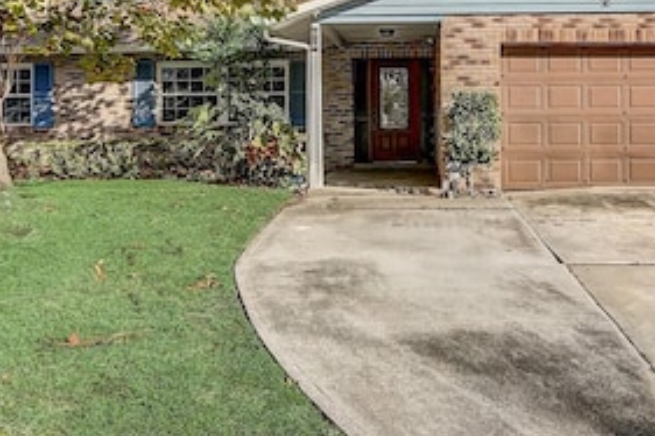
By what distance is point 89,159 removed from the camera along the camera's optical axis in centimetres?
1392

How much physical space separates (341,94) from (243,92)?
2.72 m

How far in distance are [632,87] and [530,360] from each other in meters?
8.19

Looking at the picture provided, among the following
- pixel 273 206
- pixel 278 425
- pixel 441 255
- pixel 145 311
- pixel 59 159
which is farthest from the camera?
pixel 59 159

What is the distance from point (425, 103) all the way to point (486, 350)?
1184 cm

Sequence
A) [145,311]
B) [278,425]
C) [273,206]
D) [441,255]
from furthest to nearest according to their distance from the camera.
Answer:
[273,206] > [441,255] > [145,311] > [278,425]

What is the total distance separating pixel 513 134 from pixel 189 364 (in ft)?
27.1

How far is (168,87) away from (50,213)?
21.2 ft

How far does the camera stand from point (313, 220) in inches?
361

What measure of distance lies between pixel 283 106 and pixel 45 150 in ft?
15.1

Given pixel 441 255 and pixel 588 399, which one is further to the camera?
pixel 441 255

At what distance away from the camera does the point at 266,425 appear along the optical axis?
3617 mm

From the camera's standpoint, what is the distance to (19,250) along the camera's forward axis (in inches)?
280

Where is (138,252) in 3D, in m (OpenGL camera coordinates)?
(-1.81, -0.30, -7.06)

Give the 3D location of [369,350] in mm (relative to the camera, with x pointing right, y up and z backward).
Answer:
(288, -828, -4599)

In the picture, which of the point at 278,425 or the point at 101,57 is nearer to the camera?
the point at 278,425

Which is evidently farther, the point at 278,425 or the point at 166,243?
the point at 166,243

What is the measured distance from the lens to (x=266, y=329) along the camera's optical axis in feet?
16.3

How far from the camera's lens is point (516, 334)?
4.81m

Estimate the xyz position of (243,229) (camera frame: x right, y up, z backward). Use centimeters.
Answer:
(-95, -10, -829)

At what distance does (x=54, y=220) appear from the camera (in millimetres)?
8440

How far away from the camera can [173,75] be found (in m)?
14.6

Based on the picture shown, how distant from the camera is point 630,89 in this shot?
36.0ft
